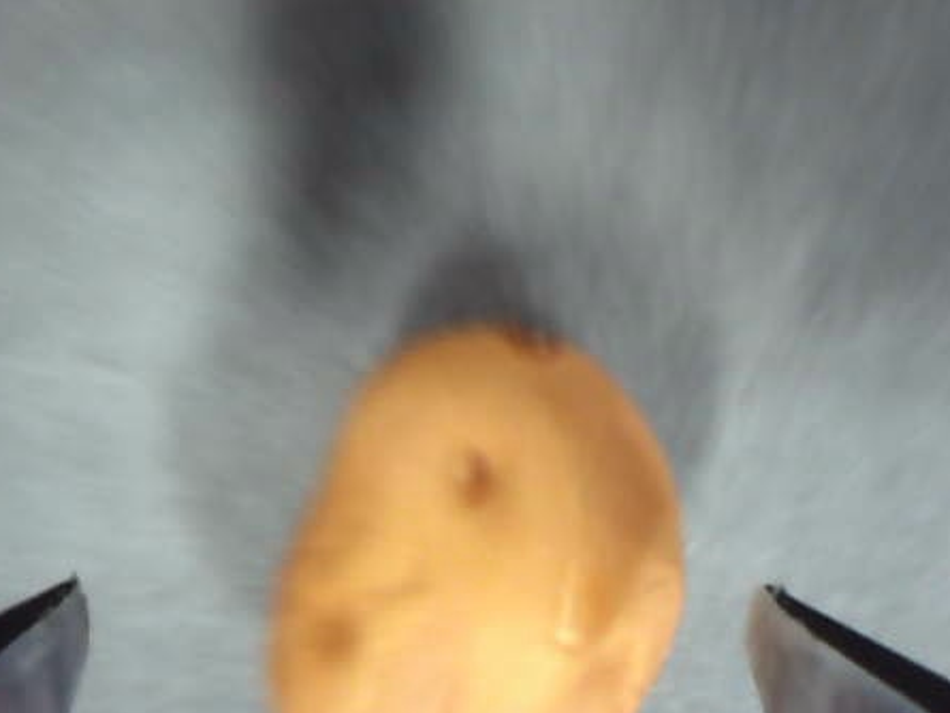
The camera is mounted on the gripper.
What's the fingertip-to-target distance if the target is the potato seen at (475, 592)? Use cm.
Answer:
1.5 cm.
